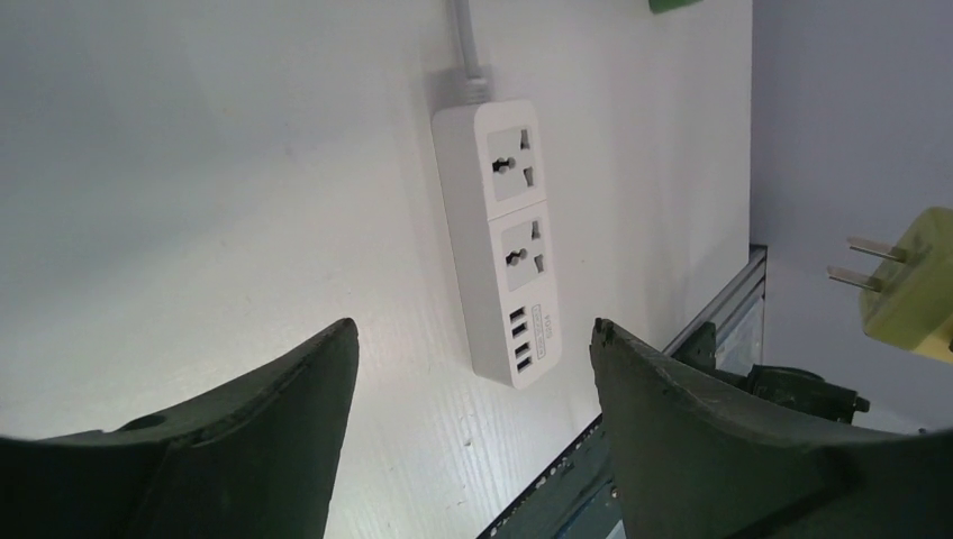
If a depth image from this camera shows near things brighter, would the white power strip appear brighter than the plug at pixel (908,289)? no
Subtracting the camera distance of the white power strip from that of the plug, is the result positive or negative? negative
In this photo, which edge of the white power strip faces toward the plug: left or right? right
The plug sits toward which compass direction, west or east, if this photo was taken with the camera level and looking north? east
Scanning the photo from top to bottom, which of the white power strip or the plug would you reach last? the plug
